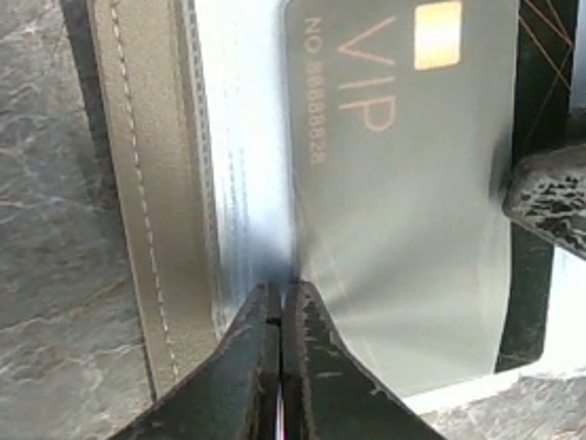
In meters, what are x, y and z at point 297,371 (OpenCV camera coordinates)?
(0.001, 0.018, 0.102)

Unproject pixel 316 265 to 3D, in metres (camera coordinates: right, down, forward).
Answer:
(0.004, 0.008, 0.150)

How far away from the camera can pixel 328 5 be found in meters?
0.129

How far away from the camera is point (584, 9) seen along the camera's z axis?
153 millimetres

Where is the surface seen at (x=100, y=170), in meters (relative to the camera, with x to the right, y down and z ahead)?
(-0.031, -0.008, 0.134)

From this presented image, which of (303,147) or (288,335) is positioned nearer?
(288,335)

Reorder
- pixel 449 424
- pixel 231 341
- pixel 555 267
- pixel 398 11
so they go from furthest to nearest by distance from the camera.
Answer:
1. pixel 449 424
2. pixel 555 267
3. pixel 398 11
4. pixel 231 341

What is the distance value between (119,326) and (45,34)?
0.169 ft

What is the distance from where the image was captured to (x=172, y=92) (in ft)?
0.422

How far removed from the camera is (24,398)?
0.463 feet

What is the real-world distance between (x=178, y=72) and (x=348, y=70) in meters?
0.028

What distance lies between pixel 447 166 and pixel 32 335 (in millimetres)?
78

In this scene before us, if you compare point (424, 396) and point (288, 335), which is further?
point (424, 396)

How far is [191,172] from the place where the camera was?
0.444 ft

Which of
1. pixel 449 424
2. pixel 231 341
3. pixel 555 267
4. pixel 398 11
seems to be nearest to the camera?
pixel 231 341

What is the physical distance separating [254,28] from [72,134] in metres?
0.033

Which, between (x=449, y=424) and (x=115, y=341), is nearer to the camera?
(x=115, y=341)

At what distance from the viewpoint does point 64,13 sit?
123mm

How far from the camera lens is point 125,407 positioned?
0.494 ft

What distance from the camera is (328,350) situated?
110mm

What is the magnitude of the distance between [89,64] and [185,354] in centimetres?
5.5

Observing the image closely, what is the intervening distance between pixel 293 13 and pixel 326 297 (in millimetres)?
54

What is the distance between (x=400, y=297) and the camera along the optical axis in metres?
0.160
